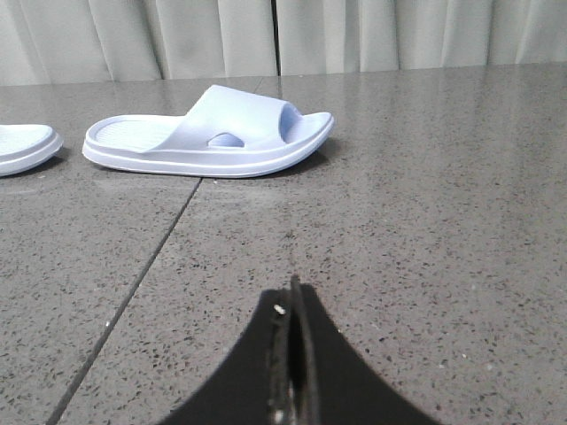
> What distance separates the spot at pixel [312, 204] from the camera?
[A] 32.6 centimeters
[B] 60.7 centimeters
[A] 32.6 centimeters
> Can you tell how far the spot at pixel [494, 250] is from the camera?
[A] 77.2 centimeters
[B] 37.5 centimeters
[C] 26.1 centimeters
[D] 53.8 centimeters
[C] 26.1 centimeters
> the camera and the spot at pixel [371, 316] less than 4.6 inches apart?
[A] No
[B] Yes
[A] No
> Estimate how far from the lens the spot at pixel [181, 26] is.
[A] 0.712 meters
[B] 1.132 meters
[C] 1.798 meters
[A] 0.712 meters
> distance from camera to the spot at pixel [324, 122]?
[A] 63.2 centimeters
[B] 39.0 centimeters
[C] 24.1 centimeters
[B] 39.0 centimeters
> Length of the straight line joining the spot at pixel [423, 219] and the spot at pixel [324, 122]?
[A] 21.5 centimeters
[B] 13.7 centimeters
[B] 13.7 centimeters
